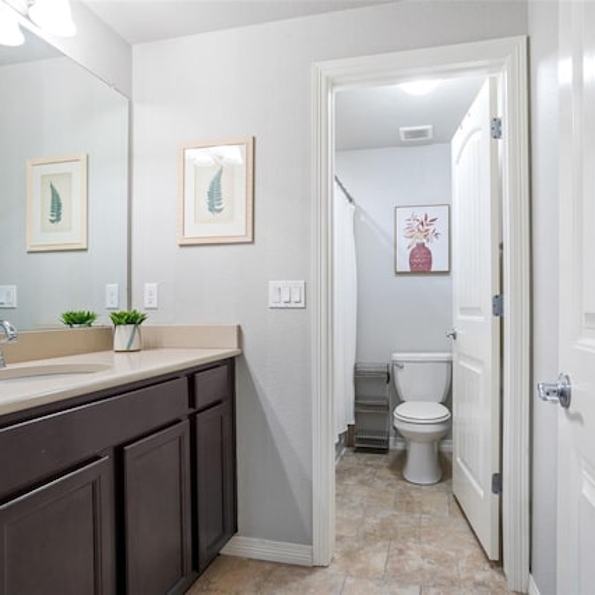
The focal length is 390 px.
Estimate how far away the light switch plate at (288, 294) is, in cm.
173.4
